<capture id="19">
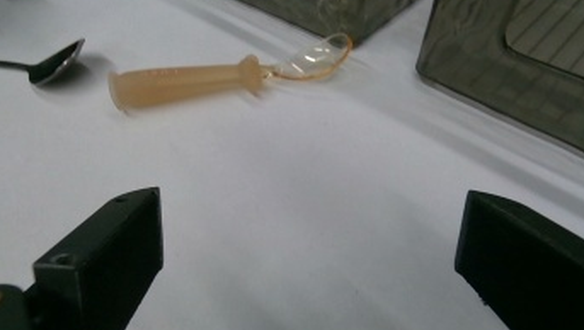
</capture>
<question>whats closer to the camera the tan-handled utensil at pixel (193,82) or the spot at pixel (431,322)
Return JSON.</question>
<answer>{"result": "spot at pixel (431,322)"}</answer>
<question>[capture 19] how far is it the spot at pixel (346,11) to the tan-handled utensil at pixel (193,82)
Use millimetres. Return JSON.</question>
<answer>{"result_mm": 91}</answer>
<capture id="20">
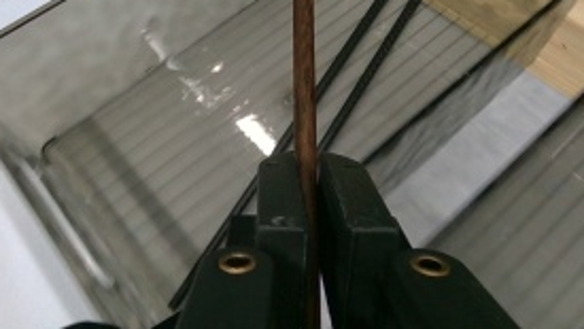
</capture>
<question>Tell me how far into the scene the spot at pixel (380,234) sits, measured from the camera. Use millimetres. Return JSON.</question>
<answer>{"result_mm": 73}</answer>
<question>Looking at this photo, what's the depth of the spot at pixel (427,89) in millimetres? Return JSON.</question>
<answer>{"result_mm": 266}</answer>
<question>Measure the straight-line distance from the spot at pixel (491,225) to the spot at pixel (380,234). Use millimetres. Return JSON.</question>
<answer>{"result_mm": 177}</answer>
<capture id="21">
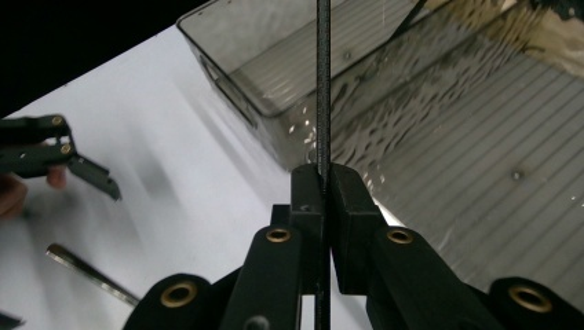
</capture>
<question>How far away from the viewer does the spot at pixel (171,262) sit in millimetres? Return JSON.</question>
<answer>{"result_mm": 232}</answer>
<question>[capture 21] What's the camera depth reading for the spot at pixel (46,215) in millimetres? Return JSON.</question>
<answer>{"result_mm": 276}</answer>
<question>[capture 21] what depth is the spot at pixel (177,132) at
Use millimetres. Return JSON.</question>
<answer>{"result_mm": 300}</answer>
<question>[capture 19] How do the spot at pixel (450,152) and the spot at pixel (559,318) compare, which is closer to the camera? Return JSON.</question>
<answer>{"result": "spot at pixel (559,318)"}</answer>
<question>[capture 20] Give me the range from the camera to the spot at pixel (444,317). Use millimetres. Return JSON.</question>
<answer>{"result_mm": 59}</answer>
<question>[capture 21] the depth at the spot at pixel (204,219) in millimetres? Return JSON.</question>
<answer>{"result_mm": 246}</answer>
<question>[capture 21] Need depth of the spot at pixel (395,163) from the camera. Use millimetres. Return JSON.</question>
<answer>{"result_mm": 239}</answer>
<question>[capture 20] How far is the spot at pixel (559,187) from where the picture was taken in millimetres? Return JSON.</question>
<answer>{"result_mm": 237}</answer>
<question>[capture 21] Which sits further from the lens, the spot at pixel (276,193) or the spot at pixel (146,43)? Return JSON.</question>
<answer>{"result": "spot at pixel (146,43)"}</answer>
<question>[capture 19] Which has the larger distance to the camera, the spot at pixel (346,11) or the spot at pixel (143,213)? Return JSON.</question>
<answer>{"result": "spot at pixel (346,11)"}</answer>
